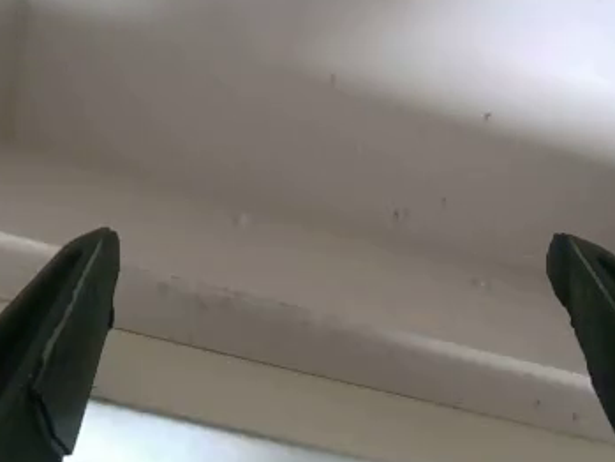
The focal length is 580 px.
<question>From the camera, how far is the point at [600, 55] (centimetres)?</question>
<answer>Depth: 28.3 centimetres.</answer>
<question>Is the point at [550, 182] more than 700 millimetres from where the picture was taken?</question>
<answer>Nope</answer>
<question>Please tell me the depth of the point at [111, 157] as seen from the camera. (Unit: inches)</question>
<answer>Somewhere near 11.5 inches.</answer>
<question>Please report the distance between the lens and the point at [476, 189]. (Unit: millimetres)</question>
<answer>Approximately 297 millimetres.</answer>
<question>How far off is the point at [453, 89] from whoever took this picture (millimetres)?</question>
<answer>288 millimetres or so.</answer>
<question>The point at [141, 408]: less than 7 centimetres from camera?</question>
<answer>Nope</answer>
